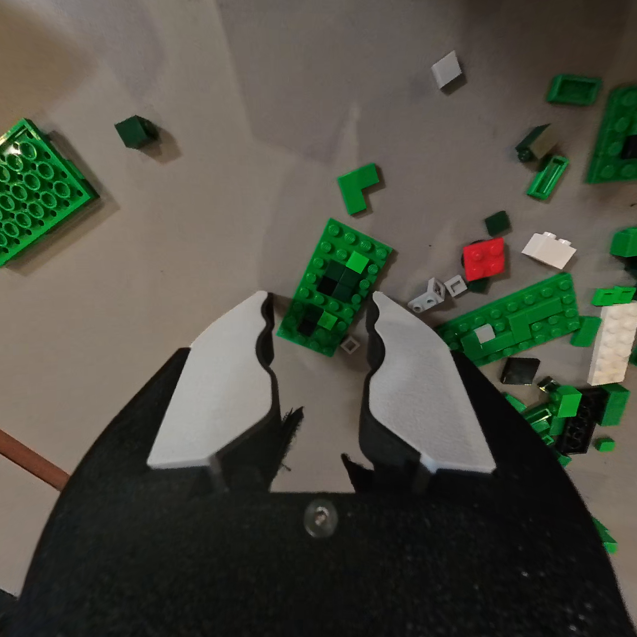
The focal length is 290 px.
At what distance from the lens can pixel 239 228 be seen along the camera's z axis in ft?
0.433

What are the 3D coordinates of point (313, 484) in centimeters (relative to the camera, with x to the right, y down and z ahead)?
(-0.3, 11.4, 20.3)

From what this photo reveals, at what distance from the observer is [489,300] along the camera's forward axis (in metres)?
0.145

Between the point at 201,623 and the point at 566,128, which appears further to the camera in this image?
the point at 566,128

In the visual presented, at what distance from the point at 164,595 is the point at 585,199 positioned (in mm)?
185

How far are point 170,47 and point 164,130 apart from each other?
27mm

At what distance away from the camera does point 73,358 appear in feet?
0.529

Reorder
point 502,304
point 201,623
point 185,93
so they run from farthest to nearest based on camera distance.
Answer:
point 502,304 → point 185,93 → point 201,623

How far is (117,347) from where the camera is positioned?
15.8 centimetres

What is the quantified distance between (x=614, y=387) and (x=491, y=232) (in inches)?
4.70

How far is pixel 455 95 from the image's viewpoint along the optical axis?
0.363 feet

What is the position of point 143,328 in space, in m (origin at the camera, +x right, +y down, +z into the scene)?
(-0.092, 0.005, 0.153)

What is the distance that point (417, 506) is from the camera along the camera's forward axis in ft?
0.169

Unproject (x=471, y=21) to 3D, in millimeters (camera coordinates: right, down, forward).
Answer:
(54, -105, 101)

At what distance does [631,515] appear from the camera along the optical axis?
0.212 m

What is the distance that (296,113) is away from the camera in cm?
11.3

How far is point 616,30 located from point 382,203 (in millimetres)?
97

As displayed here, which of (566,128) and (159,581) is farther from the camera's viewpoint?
(566,128)

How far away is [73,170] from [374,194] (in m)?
0.126

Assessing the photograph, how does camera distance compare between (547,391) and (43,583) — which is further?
(547,391)

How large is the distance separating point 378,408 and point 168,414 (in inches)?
2.05

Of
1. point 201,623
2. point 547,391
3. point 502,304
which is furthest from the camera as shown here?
point 547,391

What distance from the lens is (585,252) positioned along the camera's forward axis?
13.5 cm
